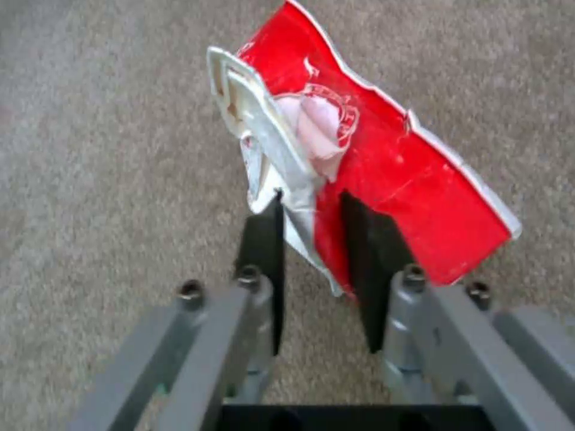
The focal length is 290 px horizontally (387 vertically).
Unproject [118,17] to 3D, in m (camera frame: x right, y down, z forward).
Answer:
(-0.150, -0.132, 0.256)

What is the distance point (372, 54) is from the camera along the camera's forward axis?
0.184 meters

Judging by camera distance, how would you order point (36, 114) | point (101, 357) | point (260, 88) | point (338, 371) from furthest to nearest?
point (36, 114)
point (101, 357)
point (338, 371)
point (260, 88)

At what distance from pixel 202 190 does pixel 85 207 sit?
9.3 cm

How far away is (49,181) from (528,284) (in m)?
0.312

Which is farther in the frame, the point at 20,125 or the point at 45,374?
the point at 20,125

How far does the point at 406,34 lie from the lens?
182mm

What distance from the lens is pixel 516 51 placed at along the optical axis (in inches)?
6.37

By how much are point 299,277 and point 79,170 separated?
0.183m

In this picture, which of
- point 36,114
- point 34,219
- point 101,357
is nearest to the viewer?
point 101,357

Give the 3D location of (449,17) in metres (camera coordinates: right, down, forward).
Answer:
(0.099, -0.092, 0.177)

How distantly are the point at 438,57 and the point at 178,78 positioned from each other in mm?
179

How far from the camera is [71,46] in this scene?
26.3 centimetres

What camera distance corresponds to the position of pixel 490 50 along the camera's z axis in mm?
166

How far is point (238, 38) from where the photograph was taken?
21.5 cm

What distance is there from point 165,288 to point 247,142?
3.50 inches

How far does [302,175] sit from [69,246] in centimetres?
18.2

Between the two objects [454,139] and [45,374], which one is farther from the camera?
[45,374]

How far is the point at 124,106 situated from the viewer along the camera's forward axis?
22.6 centimetres

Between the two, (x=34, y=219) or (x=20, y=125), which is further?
(x=20, y=125)

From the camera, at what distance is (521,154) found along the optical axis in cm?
14.7

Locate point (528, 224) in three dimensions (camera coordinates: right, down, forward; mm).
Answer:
(115, 3, 138)

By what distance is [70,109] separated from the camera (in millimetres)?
241
